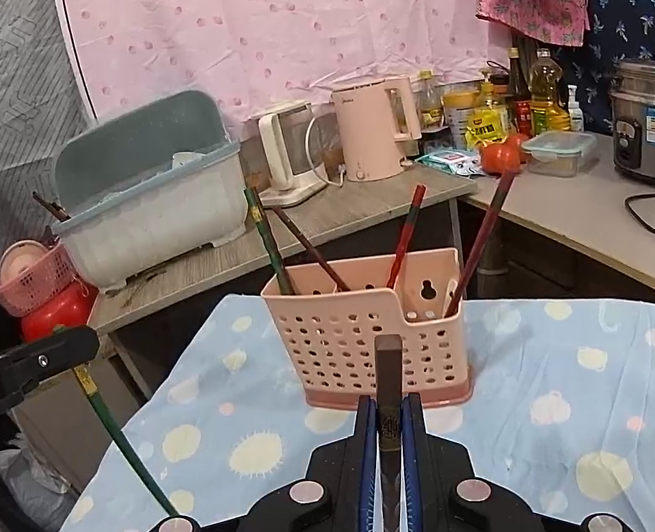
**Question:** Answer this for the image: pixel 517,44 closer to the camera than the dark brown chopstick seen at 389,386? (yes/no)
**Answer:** No

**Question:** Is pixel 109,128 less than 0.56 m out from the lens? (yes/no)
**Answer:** No

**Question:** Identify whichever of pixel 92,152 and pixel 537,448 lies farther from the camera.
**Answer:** Pixel 92,152

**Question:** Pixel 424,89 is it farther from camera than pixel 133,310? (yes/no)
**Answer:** Yes

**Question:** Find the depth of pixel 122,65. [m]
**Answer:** Around 0.855 m

